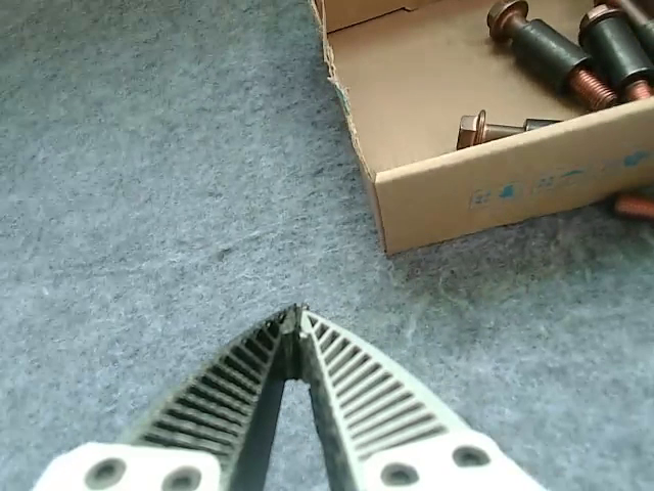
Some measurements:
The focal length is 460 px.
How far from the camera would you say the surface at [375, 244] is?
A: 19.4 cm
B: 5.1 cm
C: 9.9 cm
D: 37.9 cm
A
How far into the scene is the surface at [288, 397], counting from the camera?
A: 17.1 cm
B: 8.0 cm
A
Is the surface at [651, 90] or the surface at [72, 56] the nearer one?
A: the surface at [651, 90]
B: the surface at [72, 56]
A
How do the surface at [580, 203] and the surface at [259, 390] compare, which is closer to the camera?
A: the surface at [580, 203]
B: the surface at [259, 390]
B
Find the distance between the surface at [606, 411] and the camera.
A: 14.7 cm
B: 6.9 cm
A
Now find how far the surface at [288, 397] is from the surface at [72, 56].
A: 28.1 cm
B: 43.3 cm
A
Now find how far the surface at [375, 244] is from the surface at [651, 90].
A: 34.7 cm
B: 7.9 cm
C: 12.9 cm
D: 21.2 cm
C
